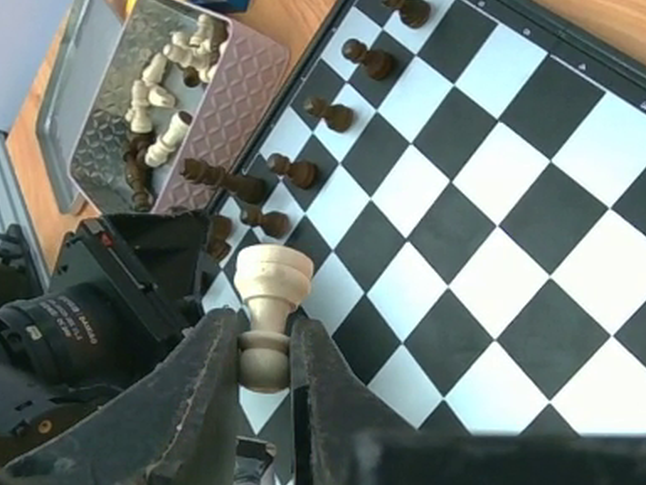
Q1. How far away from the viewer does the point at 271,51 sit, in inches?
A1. about 19.2 in

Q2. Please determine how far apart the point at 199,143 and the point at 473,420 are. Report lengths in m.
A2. about 0.269 m

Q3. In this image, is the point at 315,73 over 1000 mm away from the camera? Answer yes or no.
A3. no

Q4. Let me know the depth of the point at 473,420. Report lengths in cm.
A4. about 30.8 cm

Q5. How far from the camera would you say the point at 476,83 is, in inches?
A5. about 13.8 in

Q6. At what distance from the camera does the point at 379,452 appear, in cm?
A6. about 3.5 cm

